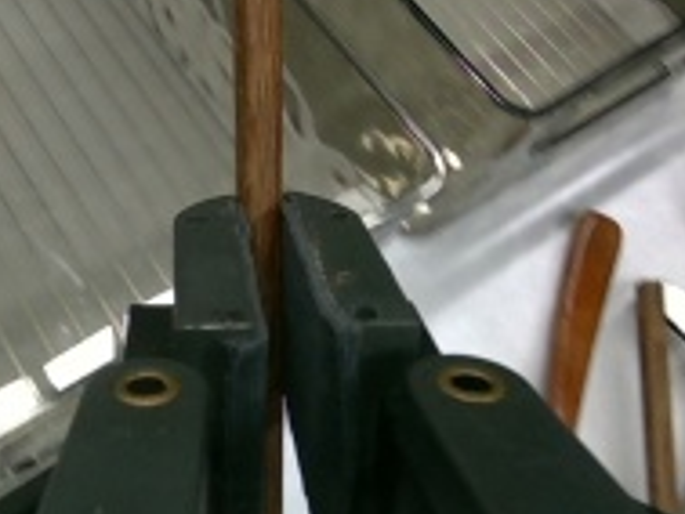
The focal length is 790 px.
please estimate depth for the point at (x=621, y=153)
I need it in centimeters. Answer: ~32.0 cm
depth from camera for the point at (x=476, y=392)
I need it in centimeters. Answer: ~7.6 cm
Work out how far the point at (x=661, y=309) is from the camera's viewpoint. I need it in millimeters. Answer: ~279 mm
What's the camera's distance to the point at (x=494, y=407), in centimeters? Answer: ~7.2 cm
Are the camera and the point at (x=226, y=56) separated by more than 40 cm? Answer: No
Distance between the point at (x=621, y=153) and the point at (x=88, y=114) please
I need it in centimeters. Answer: ~20.0 cm
